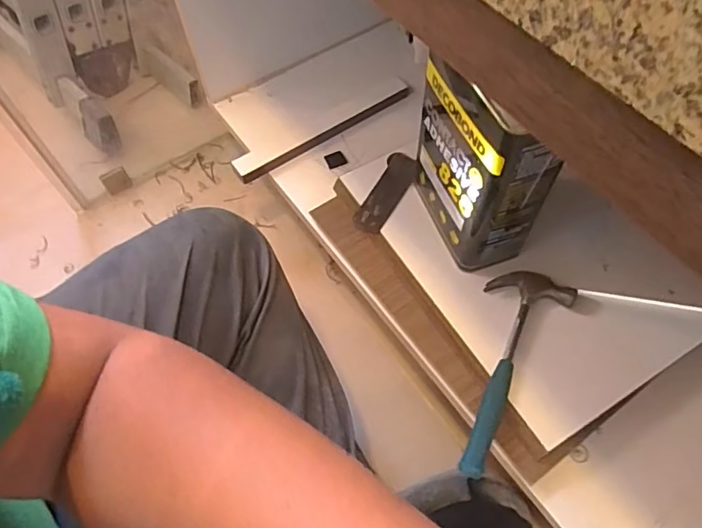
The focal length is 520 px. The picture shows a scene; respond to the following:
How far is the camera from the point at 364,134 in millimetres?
850

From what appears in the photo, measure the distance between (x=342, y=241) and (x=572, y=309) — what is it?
12.14 inches

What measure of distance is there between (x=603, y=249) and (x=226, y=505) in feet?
1.998

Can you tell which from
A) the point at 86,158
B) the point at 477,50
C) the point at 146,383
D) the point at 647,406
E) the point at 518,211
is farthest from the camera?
the point at 86,158

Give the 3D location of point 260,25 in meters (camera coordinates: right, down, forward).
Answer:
(-0.162, -0.427, 0.934)

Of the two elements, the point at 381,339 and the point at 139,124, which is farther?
the point at 139,124

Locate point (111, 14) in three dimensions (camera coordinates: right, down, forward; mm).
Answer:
(-482, -501, 1050)

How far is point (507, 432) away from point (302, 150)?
1.655 feet

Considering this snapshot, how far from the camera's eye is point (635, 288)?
2.121ft

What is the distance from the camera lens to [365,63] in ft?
3.097

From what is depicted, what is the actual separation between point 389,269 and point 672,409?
376 mm

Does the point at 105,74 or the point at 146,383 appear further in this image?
the point at 105,74

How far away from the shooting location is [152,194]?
978mm

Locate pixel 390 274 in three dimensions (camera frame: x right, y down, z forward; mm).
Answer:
(52, 14, 687)

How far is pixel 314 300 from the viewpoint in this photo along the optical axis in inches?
34.29

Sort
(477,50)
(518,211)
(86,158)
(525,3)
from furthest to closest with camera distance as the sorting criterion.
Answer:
(86,158)
(518,211)
(477,50)
(525,3)

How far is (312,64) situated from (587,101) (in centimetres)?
78.8

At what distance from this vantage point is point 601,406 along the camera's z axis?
22.57 inches

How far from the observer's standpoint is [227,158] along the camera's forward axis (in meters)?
1.014

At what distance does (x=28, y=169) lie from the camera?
1.108m

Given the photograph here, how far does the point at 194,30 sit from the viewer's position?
3.101 feet

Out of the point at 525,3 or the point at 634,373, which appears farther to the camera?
the point at 634,373

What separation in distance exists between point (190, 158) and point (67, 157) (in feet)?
0.875
